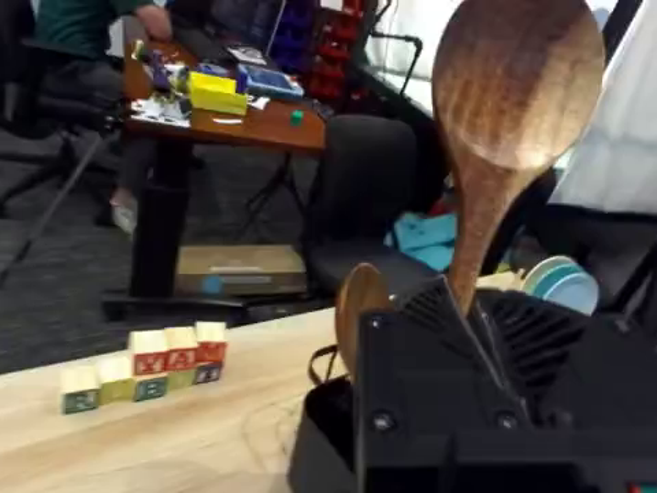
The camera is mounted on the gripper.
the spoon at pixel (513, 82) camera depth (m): 0.18
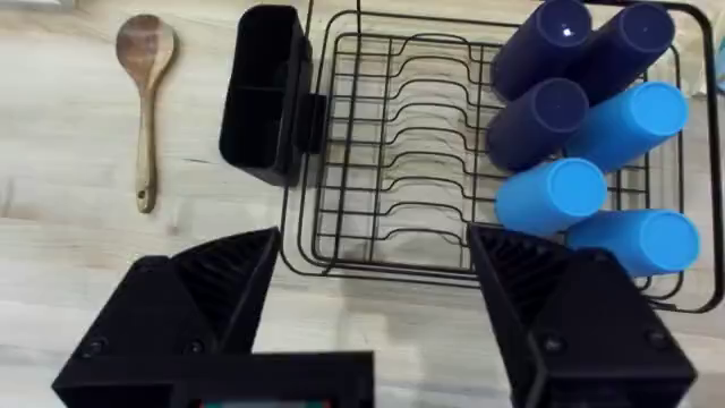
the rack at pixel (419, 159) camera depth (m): 0.50
